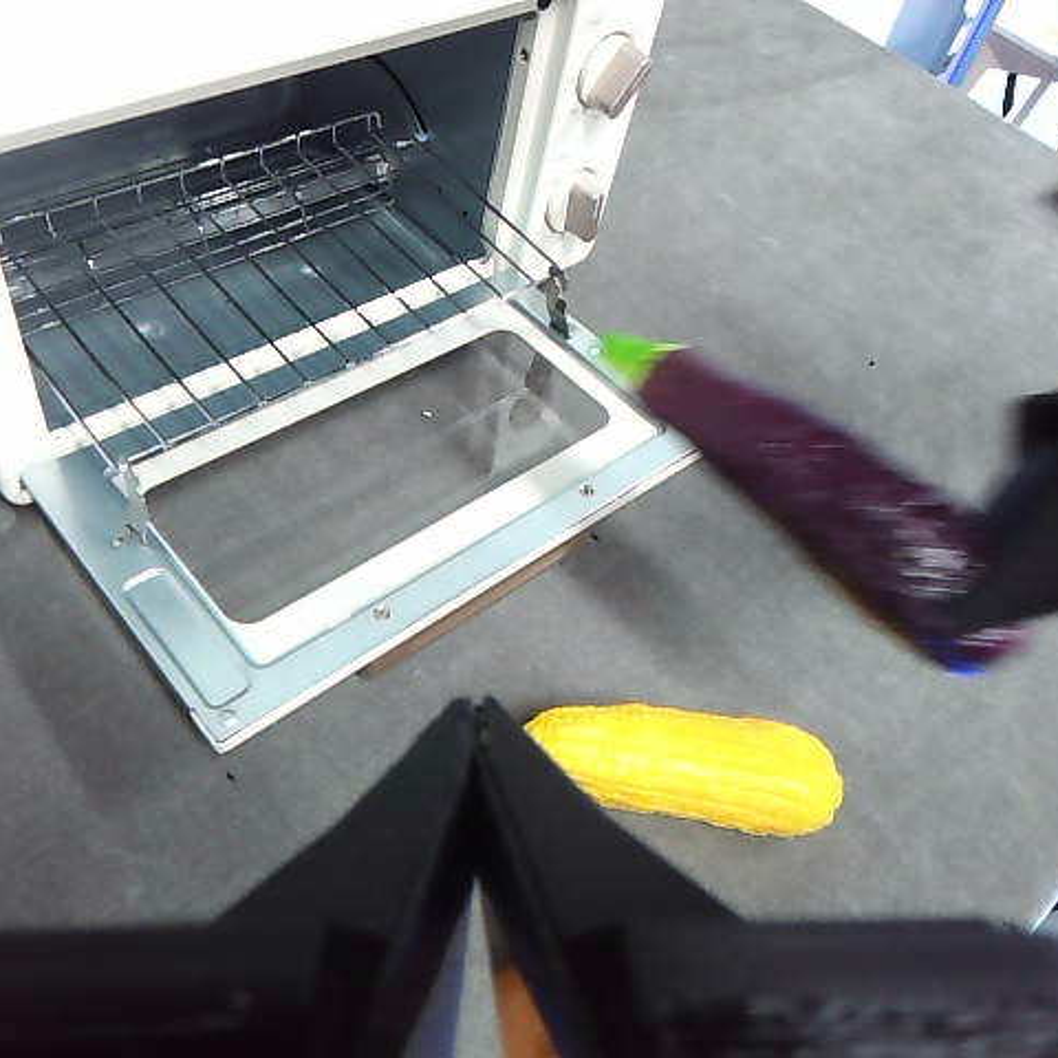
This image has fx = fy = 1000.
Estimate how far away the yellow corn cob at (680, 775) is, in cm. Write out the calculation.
True size ≈ 4.2 cm
Opposite edges: (674, 815), (691, 713)
Apparent size = √((691 − 674)² + (815 − 713)²) = 103 px
Depth = focal length × true size ÷ apparent size = 1000 × 4.2 ÷ 103 = 40.8 cm
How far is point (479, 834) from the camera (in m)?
0.112
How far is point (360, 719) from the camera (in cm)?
43.5
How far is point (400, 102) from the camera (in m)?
0.575
